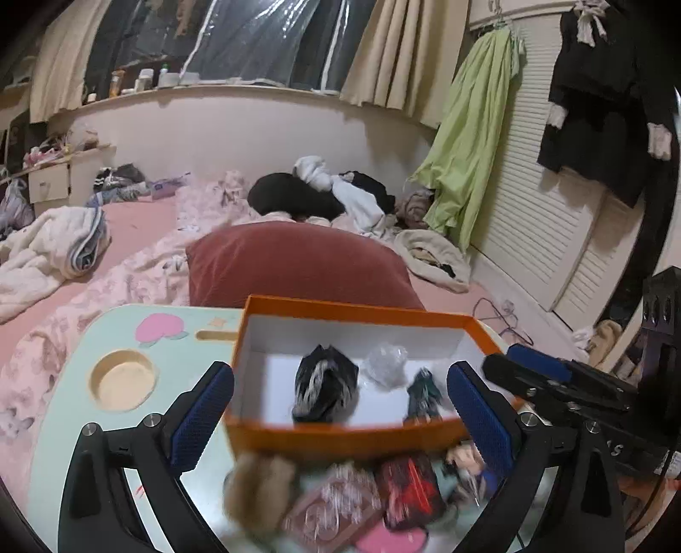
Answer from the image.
- Please tell me the depth of the dark red pillow located at (294, 264) as seen from the camera. Measure in cm.
= 33.8
- Say how much deeper point (447, 296) sits than point (359, 312). Measure in cm.
= 56.2
- I want to know how far the orange box located at (341, 436) is from the camera. Measure in cm.
= 12.9
- Quick one: depth of point (267, 307), in cm?
= 22.5
- More than 200 centimetres between the camera and point (180, 208)?
= No.
- Give the depth of point (216, 406) relative to the camera. Measure in cm.
= 8.7
- Find the distance between point (202, 468) and the camera. Measure in cm.
= 13.4
- Camera distance of point (140, 143), in cm?
= 93.5
